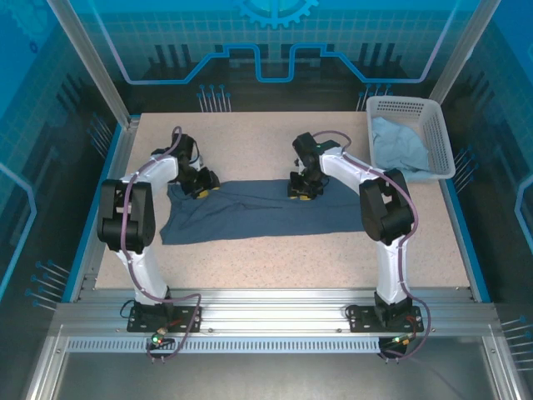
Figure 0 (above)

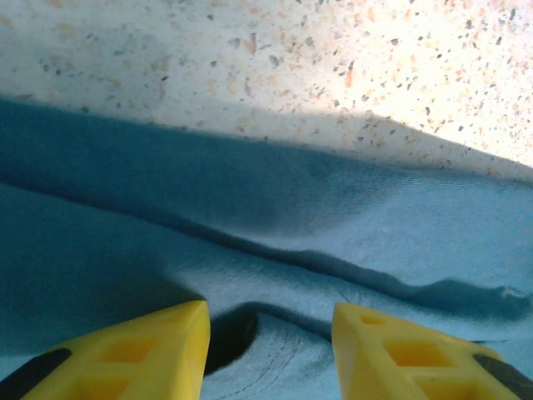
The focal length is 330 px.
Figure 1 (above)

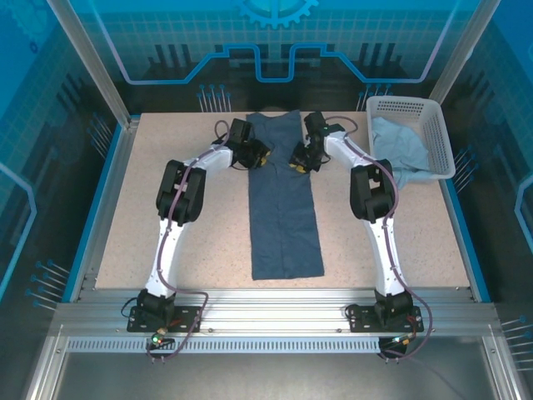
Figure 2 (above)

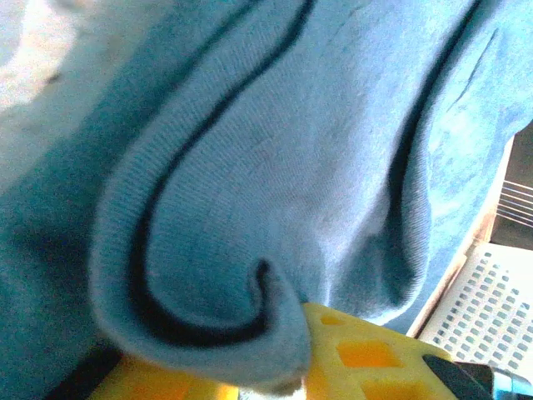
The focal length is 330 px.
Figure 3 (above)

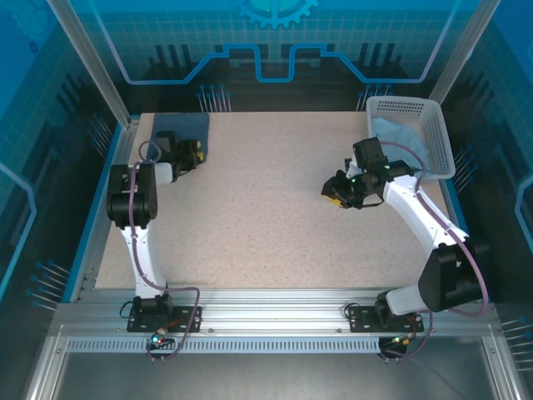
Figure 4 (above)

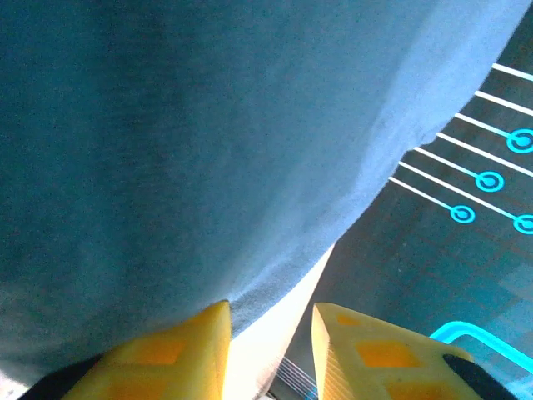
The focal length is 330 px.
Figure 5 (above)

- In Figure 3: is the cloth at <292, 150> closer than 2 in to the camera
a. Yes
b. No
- b
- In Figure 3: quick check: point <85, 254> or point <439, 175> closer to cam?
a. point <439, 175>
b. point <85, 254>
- b
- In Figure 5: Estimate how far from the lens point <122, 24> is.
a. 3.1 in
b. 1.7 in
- b
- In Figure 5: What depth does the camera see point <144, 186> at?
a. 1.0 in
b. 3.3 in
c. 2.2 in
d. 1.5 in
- c
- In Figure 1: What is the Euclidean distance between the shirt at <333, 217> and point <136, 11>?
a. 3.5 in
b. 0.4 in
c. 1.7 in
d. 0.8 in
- a
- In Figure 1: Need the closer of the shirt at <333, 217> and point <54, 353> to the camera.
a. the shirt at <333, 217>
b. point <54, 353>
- b
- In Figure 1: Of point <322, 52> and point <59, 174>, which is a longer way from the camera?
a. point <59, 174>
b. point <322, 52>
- b
